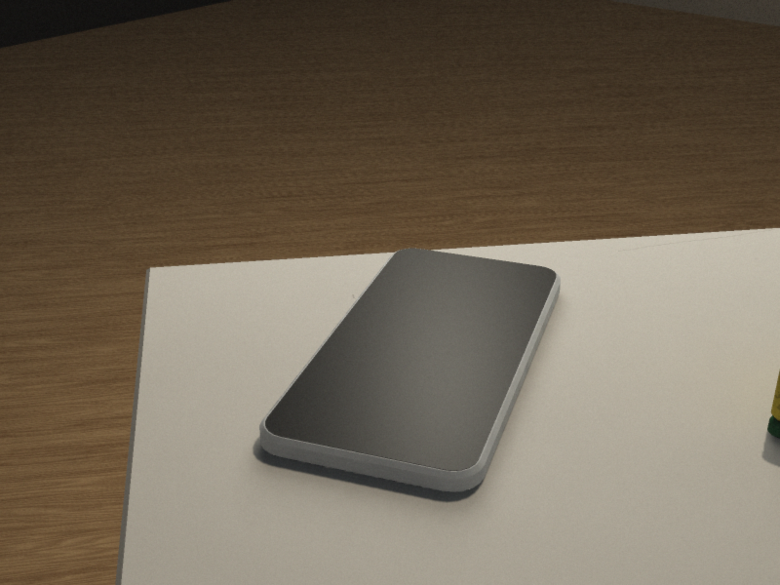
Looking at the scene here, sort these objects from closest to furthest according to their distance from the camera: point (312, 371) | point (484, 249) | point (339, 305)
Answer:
point (312, 371) < point (339, 305) < point (484, 249)

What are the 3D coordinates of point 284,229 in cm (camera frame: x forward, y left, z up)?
(203.2, 20.7, 12.3)

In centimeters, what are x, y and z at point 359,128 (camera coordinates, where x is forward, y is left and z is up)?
(260.0, 7.7, 41.2)

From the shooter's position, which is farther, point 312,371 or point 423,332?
point 423,332

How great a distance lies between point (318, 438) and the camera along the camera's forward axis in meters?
0.33

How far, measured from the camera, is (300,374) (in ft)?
1.21

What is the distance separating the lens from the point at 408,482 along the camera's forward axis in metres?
0.32

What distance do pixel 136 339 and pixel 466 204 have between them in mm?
804

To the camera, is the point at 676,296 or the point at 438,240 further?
the point at 438,240

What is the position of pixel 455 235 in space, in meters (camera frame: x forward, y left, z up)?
(2.013, -0.128, 0.111)

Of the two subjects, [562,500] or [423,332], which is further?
[423,332]

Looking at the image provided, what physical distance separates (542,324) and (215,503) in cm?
15.3

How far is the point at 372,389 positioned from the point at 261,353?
58 millimetres

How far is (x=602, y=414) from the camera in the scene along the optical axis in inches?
14.27

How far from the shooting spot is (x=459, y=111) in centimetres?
273.0

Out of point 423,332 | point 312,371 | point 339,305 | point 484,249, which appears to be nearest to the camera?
point 312,371

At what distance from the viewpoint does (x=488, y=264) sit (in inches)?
17.76

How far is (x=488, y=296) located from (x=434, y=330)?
37 mm

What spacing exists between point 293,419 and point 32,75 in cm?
293.0

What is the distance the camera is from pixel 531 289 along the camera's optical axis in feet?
1.41

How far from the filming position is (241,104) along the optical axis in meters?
2.77

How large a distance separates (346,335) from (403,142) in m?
2.14

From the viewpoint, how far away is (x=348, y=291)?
44.6 centimetres
